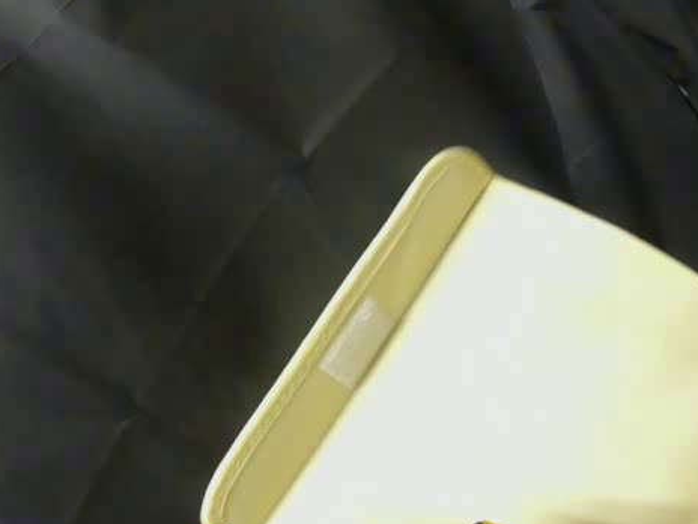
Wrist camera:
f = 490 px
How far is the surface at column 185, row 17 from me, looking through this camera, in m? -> 0.51
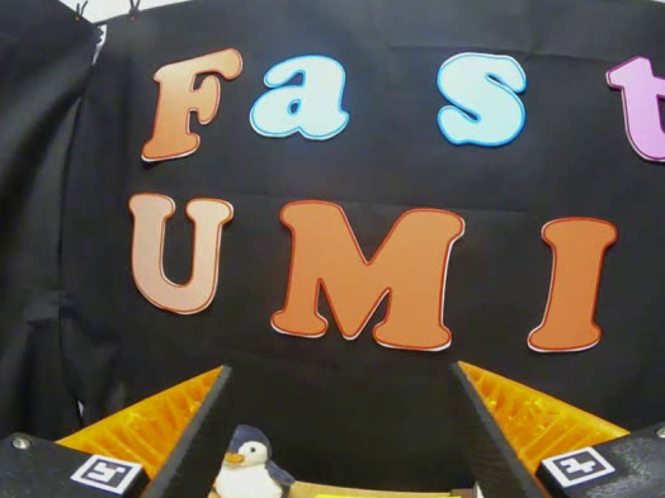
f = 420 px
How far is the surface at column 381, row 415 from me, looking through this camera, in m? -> 0.77
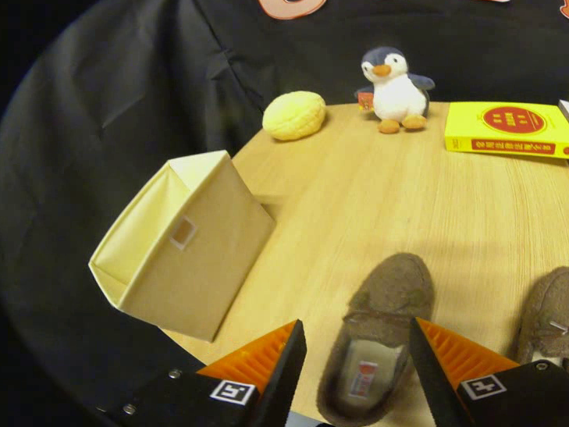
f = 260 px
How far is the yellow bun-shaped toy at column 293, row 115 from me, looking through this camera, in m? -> 0.57
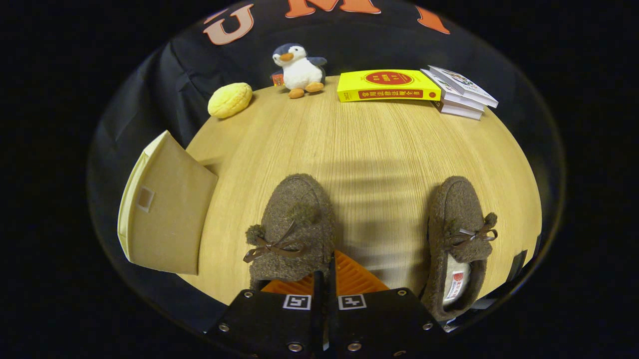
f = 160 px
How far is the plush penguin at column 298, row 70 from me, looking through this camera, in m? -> 0.34
